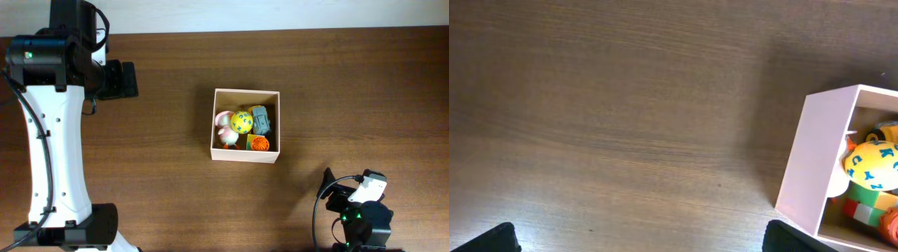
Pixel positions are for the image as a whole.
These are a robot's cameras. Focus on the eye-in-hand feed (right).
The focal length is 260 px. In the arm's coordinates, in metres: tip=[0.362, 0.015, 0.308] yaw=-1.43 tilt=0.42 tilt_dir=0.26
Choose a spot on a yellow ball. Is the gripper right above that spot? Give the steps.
Yellow ball: pixel (872, 166)
Spot straight below the gripper: (654, 157)
Error right in the picture ≈ 0.271 m
Error up in the picture ≈ -0.001 m
Picture right, in the arm's axes = (cos(yaw), sin(yaw)) = (cos(-1.43), sin(-1.43)) = (0.140, -0.990)
Picture up, in the arm's axes = (-sin(yaw), cos(yaw)) = (0.990, 0.140)
Move = error right * picture right + error up * picture up = 0.271 * (0.140, -0.990) + (-0.001) * (0.990, 0.140) = (0.037, -0.268) m
Goal = tip + move = (0.362, 0.015) + (0.037, -0.268) = (0.399, -0.253) m
Length of the move = sqrt(0.037^2 + (-0.268)^2) = 0.271 m
Lined up (within 0.02 m)? 0.271 >= 0.02, so no
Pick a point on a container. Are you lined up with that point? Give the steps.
Container: pixel (810, 166)
Spot straight below the gripper: (654, 157)
Error right in the picture ≈ 0.208 m
Error up in the picture ≈ -0.005 m
Picture right, in the arm's axes = (cos(yaw), sin(yaw)) = (cos(-1.43), sin(-1.43)) = (0.140, -0.990)
Picture up, in the arm's axes = (-sin(yaw), cos(yaw)) = (0.990, 0.140)
Move = error right * picture right + error up * picture up = 0.208 * (0.140, -0.990) + (-0.005) * (0.990, 0.140) = (0.024, -0.207) m
Goal = tip + move = (0.362, 0.015) + (0.024, -0.207) = (0.386, -0.192) m
Length of the move = sqrt(0.024^2 + (-0.207)^2) = 0.208 m
Lined up (within 0.02 m)? 0.208 >= 0.02, so no
